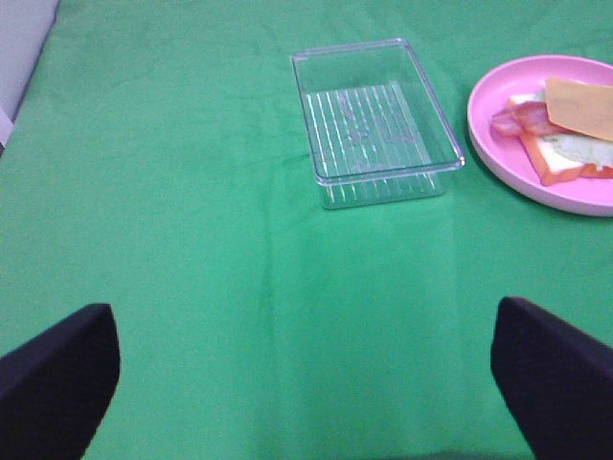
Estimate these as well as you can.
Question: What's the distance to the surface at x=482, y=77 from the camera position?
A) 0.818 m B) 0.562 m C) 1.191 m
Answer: B

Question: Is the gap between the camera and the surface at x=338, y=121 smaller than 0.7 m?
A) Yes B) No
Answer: A

